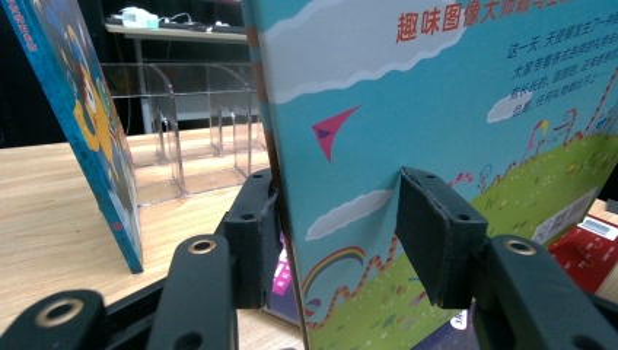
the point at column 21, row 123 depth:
1.573m
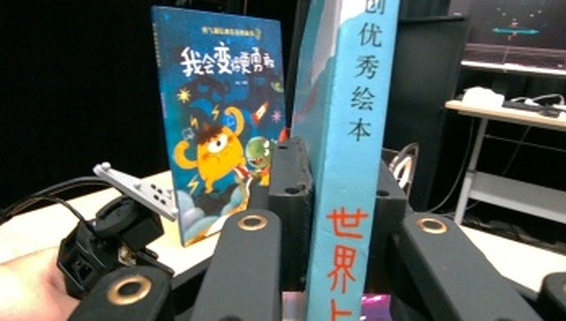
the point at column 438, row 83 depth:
1.646m
